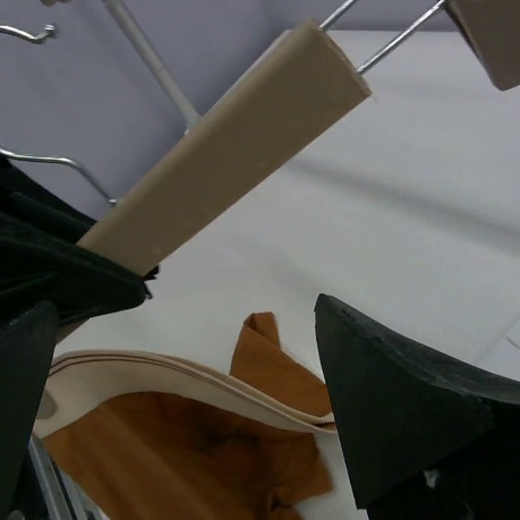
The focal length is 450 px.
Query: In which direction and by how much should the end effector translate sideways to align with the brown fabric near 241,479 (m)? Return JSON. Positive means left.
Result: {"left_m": -0.039}
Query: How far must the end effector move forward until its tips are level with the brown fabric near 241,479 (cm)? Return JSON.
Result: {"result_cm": 1.1}
